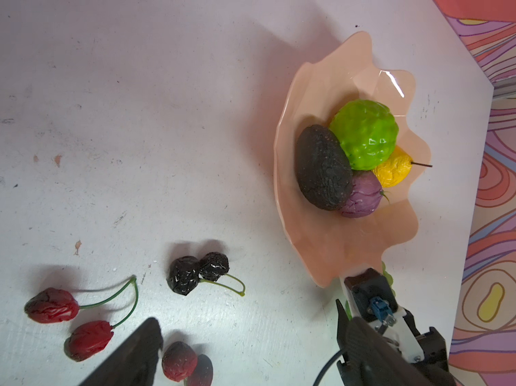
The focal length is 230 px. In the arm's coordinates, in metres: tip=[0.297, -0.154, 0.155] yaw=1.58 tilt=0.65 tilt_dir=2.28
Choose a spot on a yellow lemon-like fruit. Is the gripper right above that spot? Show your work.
Yellow lemon-like fruit: pixel (392, 171)
Spot straight below the gripper: (172, 250)
Gap right in the image ≈ 0.244 m
Gap up in the image ≈ 0.073 m
Image right, in the arm's axes = (cos(yaw), sin(yaw)) = (cos(1.58), sin(1.58)) = (-0.009, 1.000)
Image up, in the arm's axes = (-sin(yaw), cos(yaw)) = (-1.000, -0.009)
Move = gap right × image right + gap up × image up = 0.244 × (-0.009, 1.000) + 0.073 × (-1.000, -0.009) = (-0.075, 0.243) m
New position = tip + move = (0.297, -0.154) + (-0.075, 0.243) = (0.222, 0.089) m
Length of the move = √((-0.075)² + 0.243²) = 0.254 m
Lined up (within 0.02 m)? 0.254 ≥ 0.02, so no
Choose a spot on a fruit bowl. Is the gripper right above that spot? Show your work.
Fruit bowl: pixel (339, 245)
Spot straight below the gripper: (172, 250)
Gap right in the image ≈ 0.194 m
Gap up in the image ≈ -0.013 m, after correcting for the viewing angle (in raw pixels, the point is above the landing spot)
Image right, in the arm's axes = (cos(yaw), sin(yaw)) = (cos(1.58), sin(1.58)) = (-0.009, 1.000)
Image up, in the arm's axes = (-sin(yaw), cos(yaw)) = (-1.000, -0.009)
Move = gap right × image right + gap up × image up = 0.194 × (-0.009, 1.000) + (-0.013) × (-1.000, -0.009) = (0.011, 0.194) m
New position = tip + move = (0.297, -0.154) + (0.011, 0.194) = (0.308, 0.040) m
Length of the move = √(0.011² + 0.194²) = 0.194 m
Lined up (within 0.02 m)? 0.194 ≥ 0.02, so no
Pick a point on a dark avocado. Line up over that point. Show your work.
Dark avocado: pixel (323, 170)
Spot straight below the gripper: (172, 250)
Gap right in the image ≈ 0.138 m
Gap up in the image ≈ 0.072 m
Image right, in the arm's axes = (cos(yaw), sin(yaw)) = (cos(1.58), sin(1.58)) = (-0.009, 1.000)
Image up, in the arm's axes = (-sin(yaw), cos(yaw)) = (-1.000, -0.009)
Move = gap right × image right + gap up × image up = 0.138 × (-0.009, 1.000) + 0.072 × (-1.000, -0.009) = (-0.073, 0.137) m
New position = tip + move = (0.297, -0.154) + (-0.073, 0.137) = (0.224, -0.017) m
Length of the move = √((-0.073)² + 0.137²) = 0.155 m
Already lined up (within 0.02 m)? 0.155 ≥ 0.02, so no
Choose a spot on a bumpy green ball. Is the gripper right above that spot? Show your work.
Bumpy green ball: pixel (364, 127)
Spot straight below the gripper: (172, 250)
Gap right in the image ≈ 0.180 m
Gap up in the image ≈ 0.113 m
Image right, in the arm's axes = (cos(yaw), sin(yaw)) = (cos(1.58), sin(1.58)) = (-0.009, 1.000)
Image up, in the arm's axes = (-sin(yaw), cos(yaw)) = (-1.000, -0.009)
Move = gap right × image right + gap up × image up = 0.180 × (-0.009, 1.000) + 0.113 × (-1.000, -0.009) = (-0.115, 0.179) m
New position = tip + move = (0.297, -0.154) + (-0.115, 0.179) = (0.182, 0.025) m
Length of the move = √((-0.115)² + 0.179²) = 0.213 m
Lined up (within 0.02 m)? 0.213 ≥ 0.02, so no
